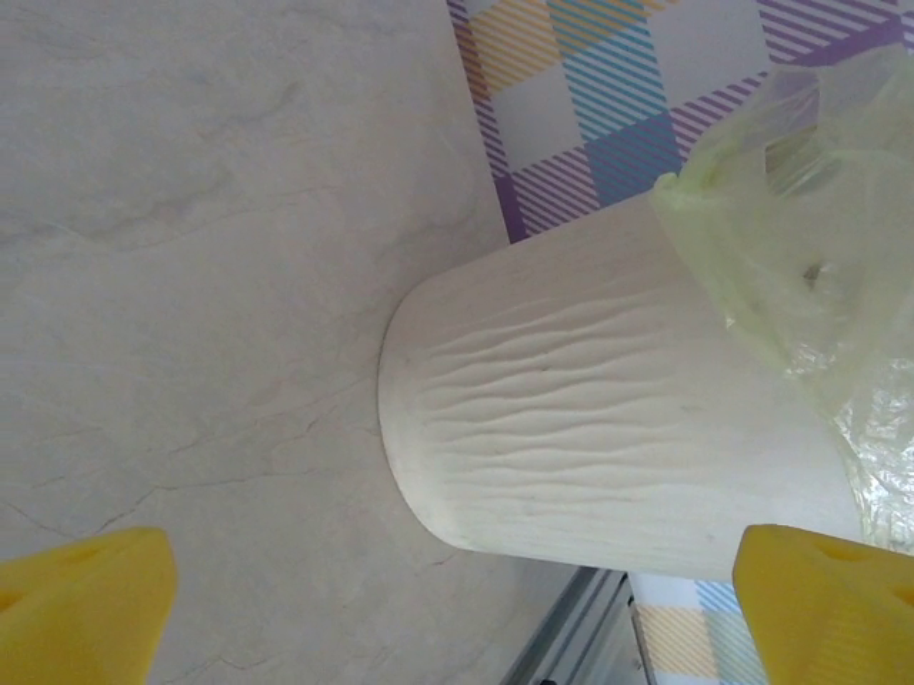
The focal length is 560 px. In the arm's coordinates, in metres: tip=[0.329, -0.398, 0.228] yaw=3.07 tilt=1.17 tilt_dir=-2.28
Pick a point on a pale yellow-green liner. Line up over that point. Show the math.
Pale yellow-green liner: pixel (800, 229)
Where the gripper would land: left of the picture
Offset right in the picture ≈ 0.156 m
Offset up in the picture ≈ 0.122 m
Picture right, in the arm's axes = (cos(yaw), sin(yaw)) = (cos(3.07), sin(3.07)) = (-0.997, 0.072)
Picture up, in the arm's axes = (-sin(yaw), cos(yaw)) = (-0.072, -0.997)
Move = offset right × picture right + offset up × picture up = 0.156 × (-0.997, 0.072) + 0.122 × (-0.072, -0.997) = (-0.164, -0.110) m
New position = tip + move = (0.329, -0.398) + (-0.164, -0.110) = (0.165, -0.508) m
Length of the move = √((-0.164)² + (-0.110)²) = 0.197 m
Lined up before moving (within 0.02 m)? 0.197 ≥ 0.02, so no
